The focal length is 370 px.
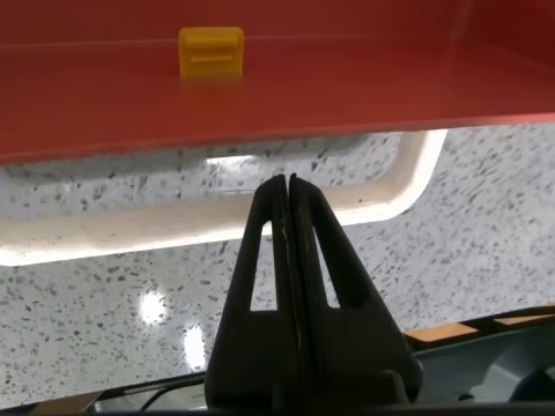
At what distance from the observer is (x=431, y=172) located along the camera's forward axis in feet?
0.53

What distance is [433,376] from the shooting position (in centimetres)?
36.4

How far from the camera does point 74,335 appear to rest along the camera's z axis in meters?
0.18

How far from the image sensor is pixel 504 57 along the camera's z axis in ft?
0.40

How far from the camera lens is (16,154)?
70 millimetres

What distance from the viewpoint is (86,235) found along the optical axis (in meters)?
0.14

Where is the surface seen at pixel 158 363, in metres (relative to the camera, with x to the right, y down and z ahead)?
(-0.068, 0.089, 0.209)

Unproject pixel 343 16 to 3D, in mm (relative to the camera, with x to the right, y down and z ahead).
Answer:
(22, -65, 127)

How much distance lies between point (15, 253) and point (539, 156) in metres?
0.24

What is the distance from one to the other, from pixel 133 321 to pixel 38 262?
6.1 centimetres

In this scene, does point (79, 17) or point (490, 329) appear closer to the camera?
point (79, 17)

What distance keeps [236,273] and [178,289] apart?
0.10 meters

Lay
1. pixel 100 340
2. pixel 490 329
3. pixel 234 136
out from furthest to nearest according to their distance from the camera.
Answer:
pixel 490 329
pixel 100 340
pixel 234 136

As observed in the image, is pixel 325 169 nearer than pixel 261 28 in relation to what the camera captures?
No

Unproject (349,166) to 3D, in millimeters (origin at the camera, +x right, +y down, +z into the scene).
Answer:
(31, -18, 163)

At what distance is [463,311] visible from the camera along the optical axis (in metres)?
0.26

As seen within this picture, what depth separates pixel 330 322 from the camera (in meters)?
0.07

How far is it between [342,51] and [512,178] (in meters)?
0.13

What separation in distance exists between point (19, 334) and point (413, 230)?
0.20m

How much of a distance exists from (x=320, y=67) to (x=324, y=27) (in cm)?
2.8

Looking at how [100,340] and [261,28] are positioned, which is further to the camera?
[100,340]

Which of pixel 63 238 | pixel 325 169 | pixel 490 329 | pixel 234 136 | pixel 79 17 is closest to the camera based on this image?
pixel 234 136

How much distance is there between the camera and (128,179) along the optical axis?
0.14 meters
